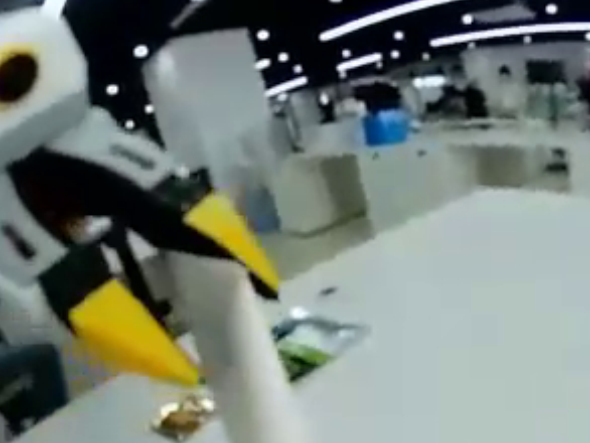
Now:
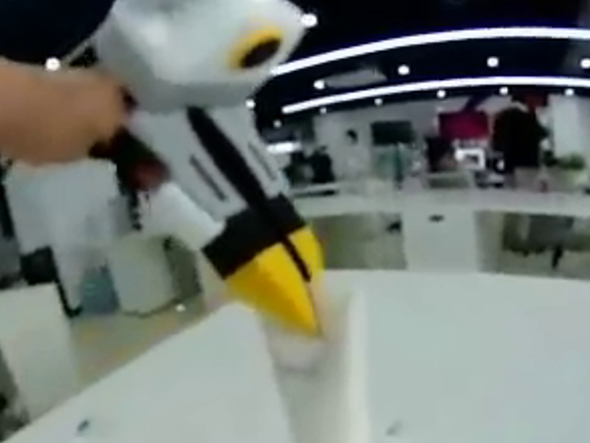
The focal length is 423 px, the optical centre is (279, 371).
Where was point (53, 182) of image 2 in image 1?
[205, 101]
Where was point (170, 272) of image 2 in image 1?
[329, 194]
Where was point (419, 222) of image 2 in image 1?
[586, 162]
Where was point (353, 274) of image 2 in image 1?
[542, 197]
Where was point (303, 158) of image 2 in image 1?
[455, 91]
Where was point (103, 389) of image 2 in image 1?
[336, 266]
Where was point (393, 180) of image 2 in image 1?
[548, 121]
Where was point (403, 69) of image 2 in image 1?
[551, 8]
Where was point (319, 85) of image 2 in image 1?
[467, 19]
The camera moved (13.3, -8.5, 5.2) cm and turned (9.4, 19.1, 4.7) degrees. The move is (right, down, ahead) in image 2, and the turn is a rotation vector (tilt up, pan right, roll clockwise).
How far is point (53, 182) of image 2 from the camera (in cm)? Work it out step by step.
Match in image 1: (205, 101)
Lens distortion: too large to triangulate
Depth ≈ 372.8 cm
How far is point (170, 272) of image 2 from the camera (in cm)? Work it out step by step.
Match in image 1: (329, 194)
Lens distortion: too large to triangulate
Depth ≈ 368.9 cm
